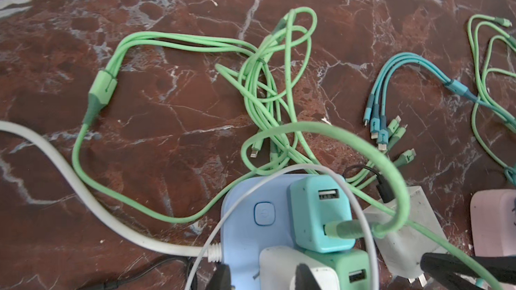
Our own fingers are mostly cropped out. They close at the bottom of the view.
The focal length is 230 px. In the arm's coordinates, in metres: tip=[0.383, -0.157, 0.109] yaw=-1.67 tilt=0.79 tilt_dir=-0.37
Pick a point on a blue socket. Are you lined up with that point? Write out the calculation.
Blue socket: pixel (242, 237)
Where the gripper would land if lowered vertically: (235, 255)
Offset right in the picture ≈ 0.005 m
Offset up in the picture ≈ 0.011 m
Picture right, in the arm's axes = (cos(yaw), sin(yaw)) = (cos(-1.67), sin(-1.67)) = (-0.099, -0.995)
Picture up, in the arm's axes = (-sin(yaw), cos(yaw)) = (0.995, -0.099)
Move = offset right × picture right + offset up × picture up = 0.005 × (-0.099, -0.995) + 0.011 × (0.995, -0.099) = (0.010, -0.006) m
Target = tip + move = (0.383, -0.157) + (0.010, -0.006) = (0.393, -0.163) m
Length of the move = √(0.010² + (-0.006)²) = 0.012 m
Lined up (within 0.02 m)? 0.012 < 0.02, so yes
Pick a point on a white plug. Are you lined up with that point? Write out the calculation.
White plug: pixel (276, 284)
Where the gripper would land if lowered vertically: (235, 255)
Offset right in the picture ≈ 0.017 m
Offset up in the picture ≈ -0.009 m
Picture right, in the arm's axes = (cos(yaw), sin(yaw)) = (cos(-1.67), sin(-1.67)) = (-0.099, -0.995)
Picture up, in the arm's axes = (-sin(yaw), cos(yaw)) = (0.995, -0.099)
Move = offset right × picture right + offset up × picture up = 0.017 × (-0.099, -0.995) + (-0.009) × (0.995, -0.099) = (-0.011, -0.016) m
Target = tip + move = (0.383, -0.157) + (-0.011, -0.016) = (0.372, -0.173) m
Length of the move = √((-0.011)² + (-0.016)²) = 0.019 m
Lined up (within 0.02 m)? 0.019 < 0.02, so yes
